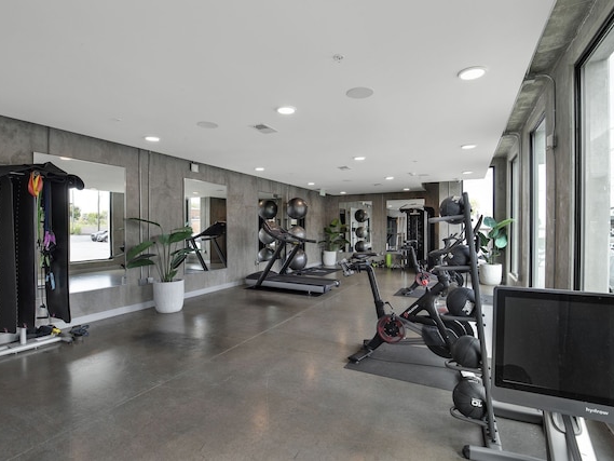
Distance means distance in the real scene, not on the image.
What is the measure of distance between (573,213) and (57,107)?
18.8ft

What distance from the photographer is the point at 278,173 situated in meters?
8.53

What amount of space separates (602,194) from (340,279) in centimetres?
712

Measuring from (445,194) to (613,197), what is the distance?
862 centimetres

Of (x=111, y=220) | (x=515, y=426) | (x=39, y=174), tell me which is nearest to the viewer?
(x=515, y=426)

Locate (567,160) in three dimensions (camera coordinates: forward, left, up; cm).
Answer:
(343, -265, 72)

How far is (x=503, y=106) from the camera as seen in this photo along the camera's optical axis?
3.97 m

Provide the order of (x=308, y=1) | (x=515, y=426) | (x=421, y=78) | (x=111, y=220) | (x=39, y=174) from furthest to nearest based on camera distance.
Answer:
(x=111, y=220), (x=39, y=174), (x=421, y=78), (x=515, y=426), (x=308, y=1)

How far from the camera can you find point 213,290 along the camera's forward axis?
7.50 meters

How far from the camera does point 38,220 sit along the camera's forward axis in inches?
163

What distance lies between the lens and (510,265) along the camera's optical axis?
8444 mm

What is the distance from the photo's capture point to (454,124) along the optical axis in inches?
184

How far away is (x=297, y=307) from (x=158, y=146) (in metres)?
3.80

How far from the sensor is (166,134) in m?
4.93

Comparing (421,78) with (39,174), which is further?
(39,174)

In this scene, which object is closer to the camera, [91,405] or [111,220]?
[91,405]

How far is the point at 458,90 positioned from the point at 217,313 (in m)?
4.76

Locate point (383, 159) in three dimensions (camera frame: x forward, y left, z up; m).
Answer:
(6.93, -1.60, 1.50)

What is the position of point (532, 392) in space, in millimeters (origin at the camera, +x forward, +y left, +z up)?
(1360, -914, -657)

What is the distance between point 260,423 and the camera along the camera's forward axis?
2.46m

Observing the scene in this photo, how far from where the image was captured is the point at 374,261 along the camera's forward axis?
12661 millimetres

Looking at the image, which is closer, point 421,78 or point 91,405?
point 91,405

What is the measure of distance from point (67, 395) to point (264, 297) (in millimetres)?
4326
